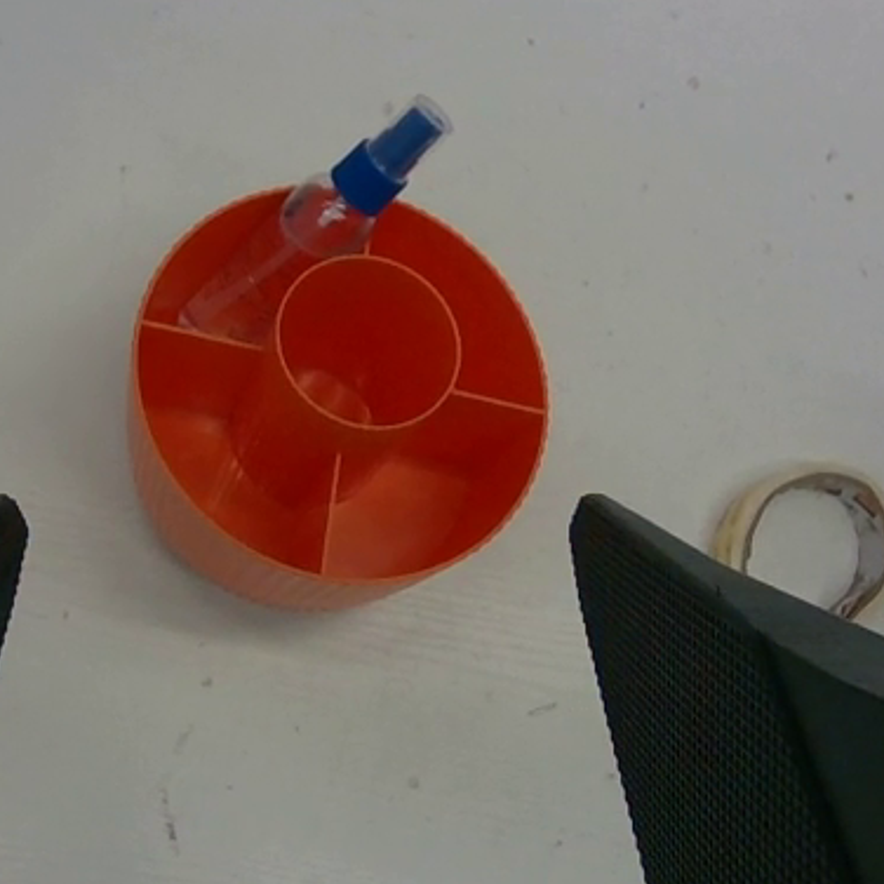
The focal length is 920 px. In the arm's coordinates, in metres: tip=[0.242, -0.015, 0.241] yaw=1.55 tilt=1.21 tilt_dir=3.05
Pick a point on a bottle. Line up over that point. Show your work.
Bottle: pixel (360, 186)
Going straight down, the gripper lands at: (199, 669)
Offset right in the image ≈ 0.040 m
Offset up in the image ≈ 0.148 m
Image right, in the arm's axes = (cos(yaw), sin(yaw)) = (cos(1.55), sin(1.55)) = (0.021, 1.000)
Image up, in the arm's axes = (-sin(yaw), cos(yaw)) = (-1.000, 0.021)
Move = offset right * image right + offset up * image up = 0.040 * (0.021, 1.000) + 0.148 * (-1.000, 0.021) = (-0.147, 0.043) m
New position = tip + move = (0.242, -0.015) + (-0.147, 0.043) = (0.095, 0.028) m
Length of the move = sqrt((-0.147)^2 + 0.043^2) = 0.153 m
Lined up already (within 0.02 m)? 0.153 >= 0.02, so no
